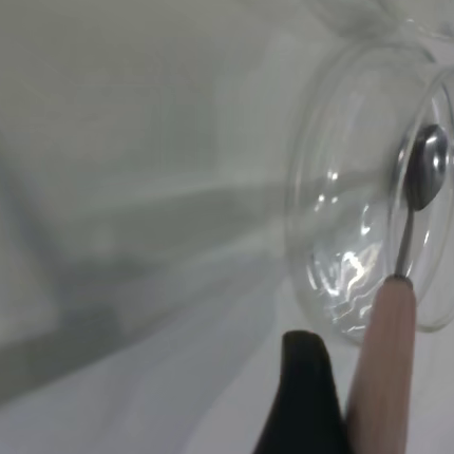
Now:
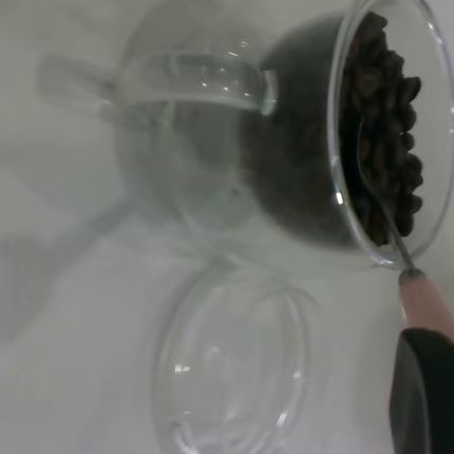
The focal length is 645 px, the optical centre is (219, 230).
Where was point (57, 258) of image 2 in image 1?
[193, 68]
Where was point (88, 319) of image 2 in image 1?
[238, 149]
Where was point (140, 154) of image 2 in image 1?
out of view
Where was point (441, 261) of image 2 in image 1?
out of view
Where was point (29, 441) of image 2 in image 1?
[197, 315]
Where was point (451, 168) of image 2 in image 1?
out of view
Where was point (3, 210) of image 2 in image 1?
[117, 1]
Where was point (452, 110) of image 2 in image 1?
out of view
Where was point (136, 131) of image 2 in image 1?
out of view
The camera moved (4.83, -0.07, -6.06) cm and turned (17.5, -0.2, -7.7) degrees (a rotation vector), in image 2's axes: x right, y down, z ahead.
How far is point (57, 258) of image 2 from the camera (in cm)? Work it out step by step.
Match in image 1: (193, 68)
Lens distortion: small
With the camera's turn undone = (193, 68) rotated by (-17.5, 0.2, 7.7) degrees = (204, 266)
Parallax in x = 204 - 57 = 147 px
Pixels from centre = 204 - 219 = -15 px
Depth = (focal length · move right - pixels from centre · move ahead) / parallax = (645 · 4.83 - (-15) · (-6.06)) / 147 = (3115.35 - 90.9) / 147 = 3024.45 / 147 = 20.6 cm
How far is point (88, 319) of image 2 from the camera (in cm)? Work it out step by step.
Match in image 1: (238, 149)
Lens distortion: small
With the camera's turn undone = (238, 149) rotated by (-17.5, 0.2, 7.7) degrees = (238, 351)
Parallax in x = 238 - 88 = 150 px
Pixels from centre = 238 - 219 = 19 px
Depth = (focal length · move right - pixels from centre · move ahead) / parallax = (645 · 4.83 - 19 · (-6.06)) / 150 = (3115.35 - (-115.14)) / 150 = 3230.49 / 150 = 21.5 cm
